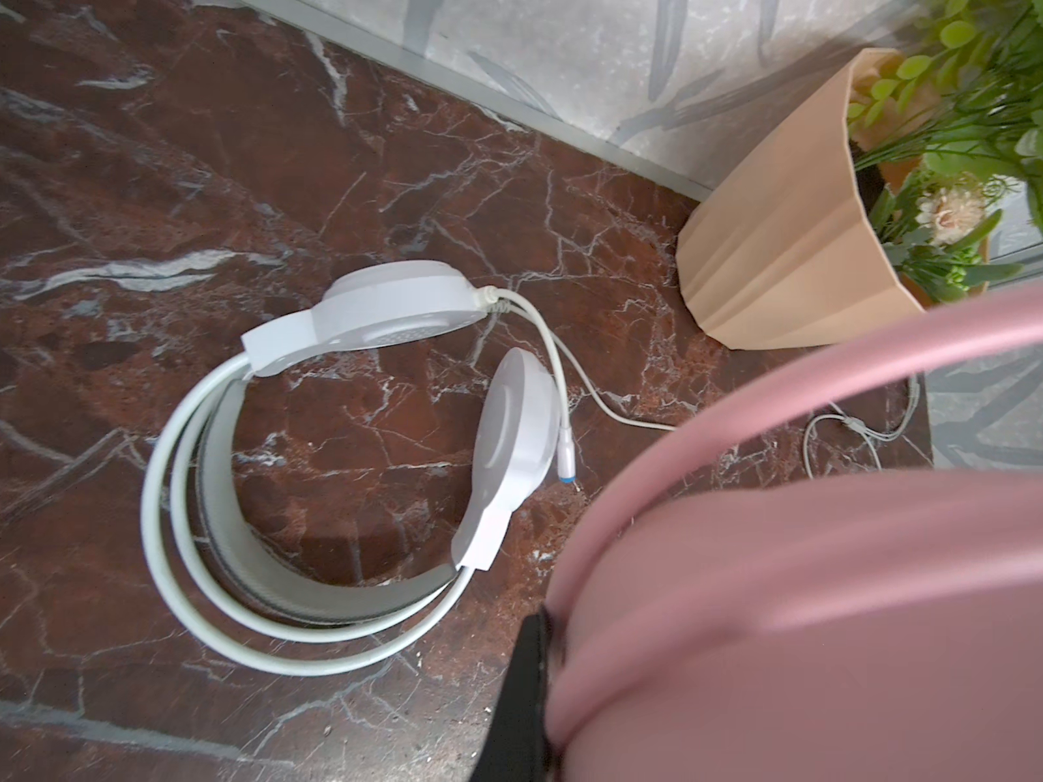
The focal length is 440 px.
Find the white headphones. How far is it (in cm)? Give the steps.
Position in the image: (408, 300)
Endpoints: (260, 325), (470, 577)
Apparent span = √((470 - 260)² + (577 - 325)²) = 328 px
Actual span ≈ 17.7 cm
Distance from the camera = focal length × actual span / apparent span = 440 × 17.7 / 328 = 23.7 cm
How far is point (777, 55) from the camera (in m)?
0.369
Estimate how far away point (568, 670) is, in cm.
7.2
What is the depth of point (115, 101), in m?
0.261
